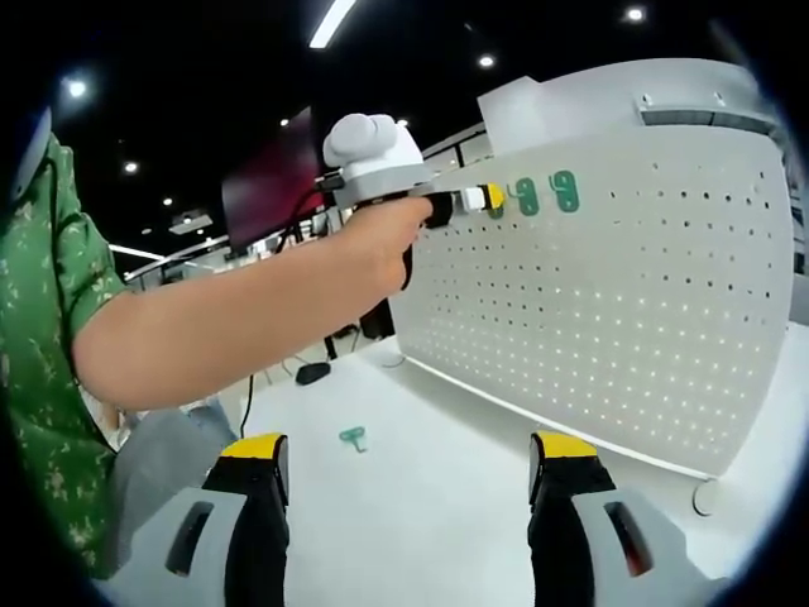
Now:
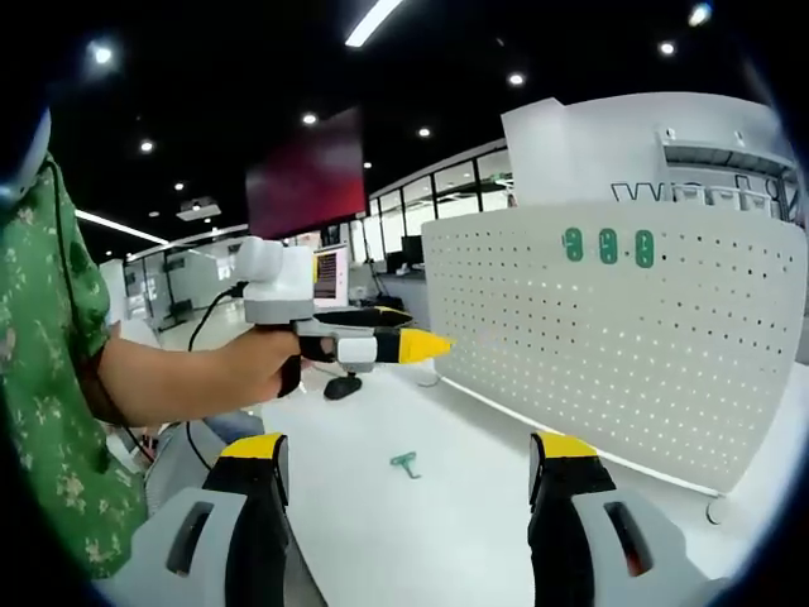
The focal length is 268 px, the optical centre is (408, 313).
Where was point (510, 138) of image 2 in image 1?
[487, 119]
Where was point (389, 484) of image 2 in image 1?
[341, 462]
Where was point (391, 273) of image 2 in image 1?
hidden
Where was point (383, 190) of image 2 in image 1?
hidden
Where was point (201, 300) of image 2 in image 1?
hidden
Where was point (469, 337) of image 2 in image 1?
[421, 312]
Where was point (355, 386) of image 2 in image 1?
[325, 371]
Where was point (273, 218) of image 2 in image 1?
[250, 223]
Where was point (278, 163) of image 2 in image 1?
[247, 171]
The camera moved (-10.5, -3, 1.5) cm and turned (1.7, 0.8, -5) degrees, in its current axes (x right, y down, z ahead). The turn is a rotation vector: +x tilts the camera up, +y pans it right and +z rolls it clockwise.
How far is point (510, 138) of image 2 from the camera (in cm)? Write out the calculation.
In image 1: (487, 119)
Lens distortion: too large to triangulate
Estimated depth ≈ 232.6 cm
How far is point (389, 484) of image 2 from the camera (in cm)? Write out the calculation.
In image 1: (341, 462)
Lens distortion: too large to triangulate
Estimated depth ≈ 33.8 cm
